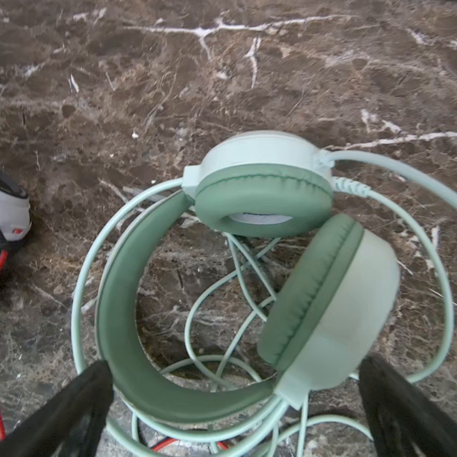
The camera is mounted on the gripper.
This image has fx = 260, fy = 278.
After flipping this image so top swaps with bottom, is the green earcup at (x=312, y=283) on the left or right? Right.
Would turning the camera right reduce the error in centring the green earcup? Yes.
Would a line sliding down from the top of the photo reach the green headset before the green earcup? Yes.
